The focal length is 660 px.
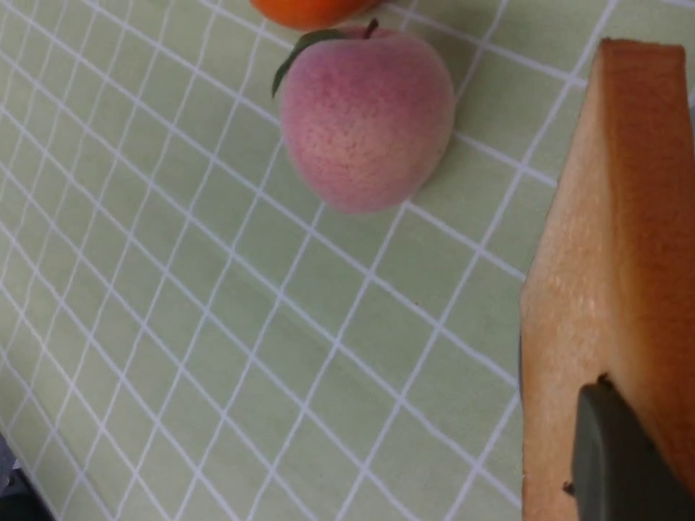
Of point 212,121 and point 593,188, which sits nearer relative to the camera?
point 593,188

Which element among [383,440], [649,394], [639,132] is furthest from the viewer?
[383,440]

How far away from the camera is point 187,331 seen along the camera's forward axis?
422mm

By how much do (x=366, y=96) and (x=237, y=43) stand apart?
193mm

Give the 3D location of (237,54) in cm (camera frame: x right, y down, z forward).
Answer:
(-6.8, -12.8, 41.8)

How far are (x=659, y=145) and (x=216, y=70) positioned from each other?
0.350 m

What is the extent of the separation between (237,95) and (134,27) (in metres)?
0.143

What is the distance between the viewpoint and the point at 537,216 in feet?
0.897

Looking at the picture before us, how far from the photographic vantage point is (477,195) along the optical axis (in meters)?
0.294

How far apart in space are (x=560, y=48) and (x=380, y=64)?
80mm

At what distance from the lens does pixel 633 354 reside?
0.107 metres

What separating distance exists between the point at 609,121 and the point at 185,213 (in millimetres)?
342

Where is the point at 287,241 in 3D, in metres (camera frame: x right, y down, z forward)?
(-0.034, -0.011, 0.372)

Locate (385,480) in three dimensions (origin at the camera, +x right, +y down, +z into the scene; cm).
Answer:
(1.8, 10.4, 31.0)

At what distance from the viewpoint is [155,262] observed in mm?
452

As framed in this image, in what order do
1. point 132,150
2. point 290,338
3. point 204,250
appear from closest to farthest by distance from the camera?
1. point 290,338
2. point 204,250
3. point 132,150

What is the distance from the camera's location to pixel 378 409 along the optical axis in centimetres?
31.8

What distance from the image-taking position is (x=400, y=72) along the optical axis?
10.23 inches

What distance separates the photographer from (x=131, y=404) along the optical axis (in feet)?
1.485

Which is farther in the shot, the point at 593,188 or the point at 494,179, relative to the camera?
the point at 494,179

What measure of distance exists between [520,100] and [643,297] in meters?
0.191

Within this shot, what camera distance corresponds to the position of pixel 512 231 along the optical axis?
0.921 feet

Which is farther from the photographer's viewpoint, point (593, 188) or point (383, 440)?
point (383, 440)
